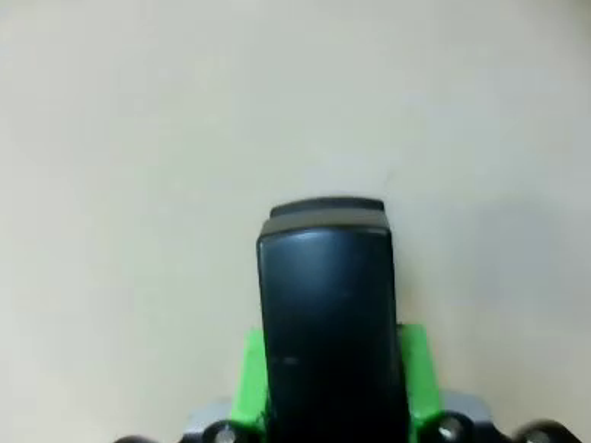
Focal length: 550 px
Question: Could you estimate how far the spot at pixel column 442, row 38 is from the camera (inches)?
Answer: 9.2 in.

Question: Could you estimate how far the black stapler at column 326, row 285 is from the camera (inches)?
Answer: 4.5 in.

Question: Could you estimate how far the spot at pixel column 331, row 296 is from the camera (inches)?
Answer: 4.5 in.

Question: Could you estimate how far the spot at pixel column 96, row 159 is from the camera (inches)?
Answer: 10.4 in.

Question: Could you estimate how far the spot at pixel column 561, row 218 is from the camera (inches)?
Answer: 8.5 in.

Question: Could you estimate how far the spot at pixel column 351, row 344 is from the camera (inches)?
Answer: 4.4 in.

